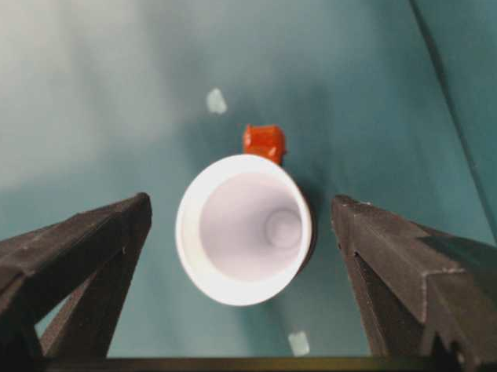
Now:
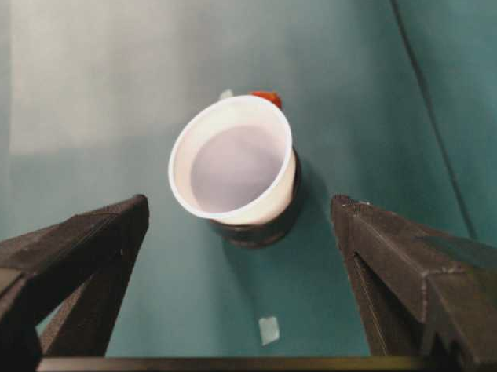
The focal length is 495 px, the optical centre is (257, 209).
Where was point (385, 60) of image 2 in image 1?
[391, 28]
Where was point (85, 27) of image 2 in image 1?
[32, 20]
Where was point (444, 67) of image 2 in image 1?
[459, 32]
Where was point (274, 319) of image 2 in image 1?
[303, 333]
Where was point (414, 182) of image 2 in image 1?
[431, 178]
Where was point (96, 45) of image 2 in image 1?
[52, 43]
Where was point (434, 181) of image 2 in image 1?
[452, 175]
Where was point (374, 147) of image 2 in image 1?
[386, 141]
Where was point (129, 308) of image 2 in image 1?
[162, 339]
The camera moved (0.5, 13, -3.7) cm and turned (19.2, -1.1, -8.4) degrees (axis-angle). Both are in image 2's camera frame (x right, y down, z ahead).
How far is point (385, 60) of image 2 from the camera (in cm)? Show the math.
In image 1: (391, 28)
Lens distortion: small
Corrected for the turn = (391, 28) rotated by (-19.2, 1.1, 8.4) degrees = (406, 221)
Disparity in y = 221 - 60 = 161 px
Pixels from centre = 221 - 209 = 12 px
Depth = (focal length * move down - pixels from centre * move ahead) / disparity = (495 * 13 - 12 * (-3.7)) / 161 = (6435 - (-44.4)) / 161 = 6479.4 / 161 = 40.2 cm
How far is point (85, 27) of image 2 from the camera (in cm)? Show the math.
In image 1: (32, 20)
Lens distortion: small
Corrected for the turn = (32, 20) rotated by (-19.2, 1.1, 8.4) degrees = (75, 168)
Disparity in y = 168 - 27 = 141 px
Pixels from centre = 168 - 209 = -41 px
Depth = (focal length * move down - pixels from centre * move ahead) / disparity = (495 * 13 - (-41) * (-3.7)) / 141 = (6435 - 151.7) / 141 = 6283.3 / 141 = 44.6 cm
